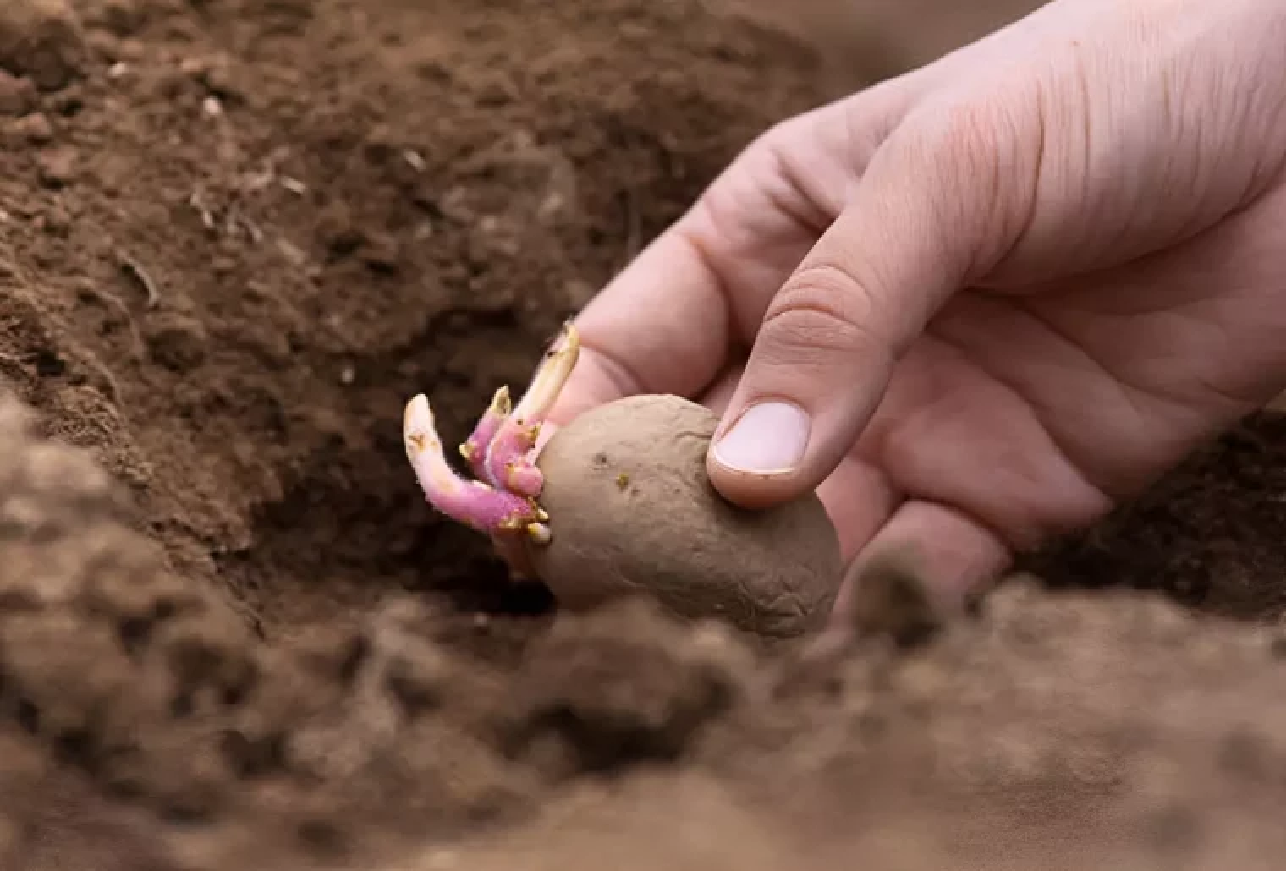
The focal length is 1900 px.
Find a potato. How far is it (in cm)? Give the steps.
Pixel: (674, 525)
Endpoints: (538, 460), (833, 599)
Size in pixels = √((833 - 538)² + (599 - 460)²) = 326 px
True size ≈ 5.3 cm
Distance = focal length × true size / size in pixels = 1900 × 5.3 / 326 = 30.9 cm
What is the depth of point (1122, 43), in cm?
33.8
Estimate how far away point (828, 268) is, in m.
0.313
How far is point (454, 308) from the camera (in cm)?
42.7
